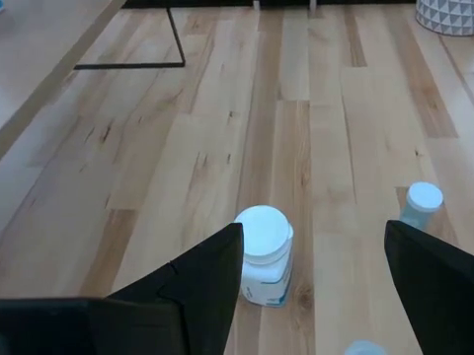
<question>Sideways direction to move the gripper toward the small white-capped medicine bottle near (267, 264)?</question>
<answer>Left</answer>
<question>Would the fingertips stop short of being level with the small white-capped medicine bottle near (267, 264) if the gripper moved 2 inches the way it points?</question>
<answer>Yes</answer>
